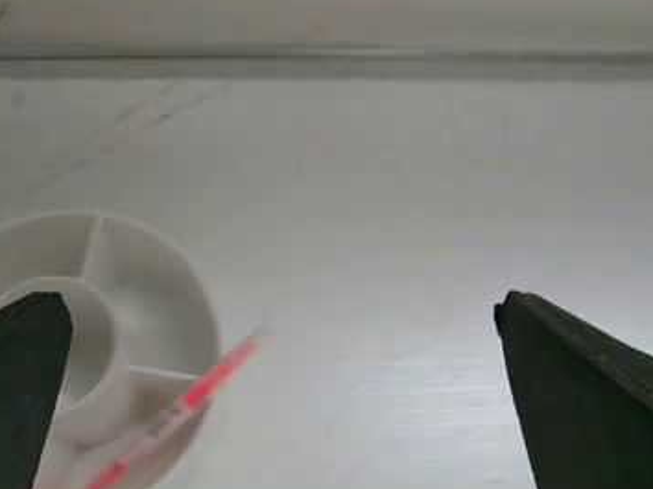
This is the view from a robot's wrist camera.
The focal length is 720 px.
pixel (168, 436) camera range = 32.7 centimeters
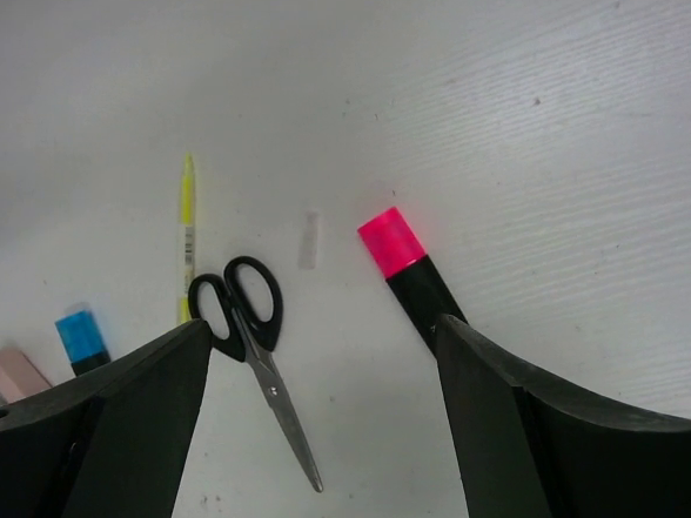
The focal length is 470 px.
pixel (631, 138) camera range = 23.2 centimeters
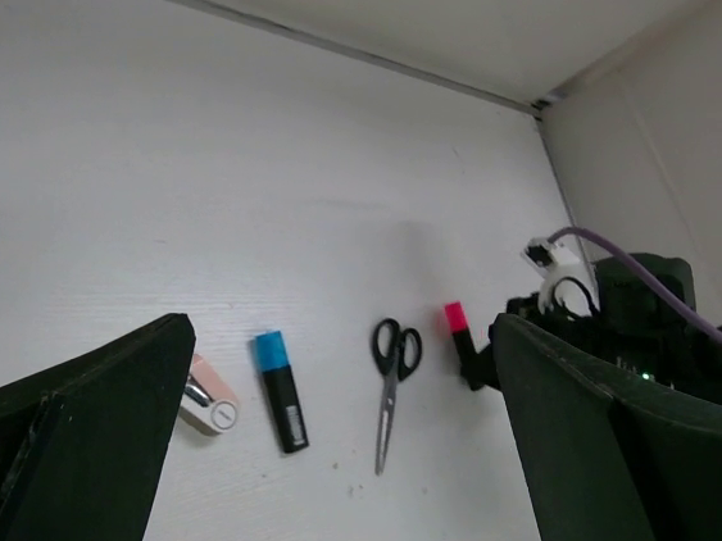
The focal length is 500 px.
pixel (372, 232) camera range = 58.2 centimeters
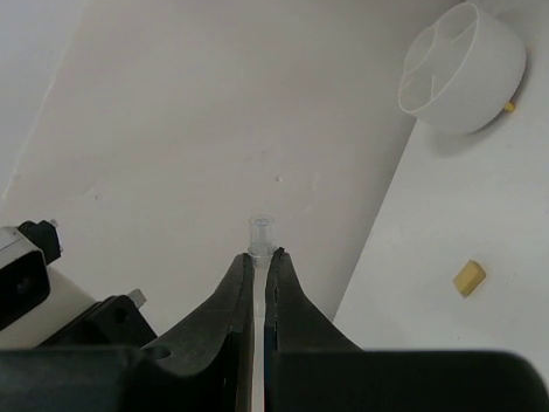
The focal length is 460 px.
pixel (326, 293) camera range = 80.1 centimeters
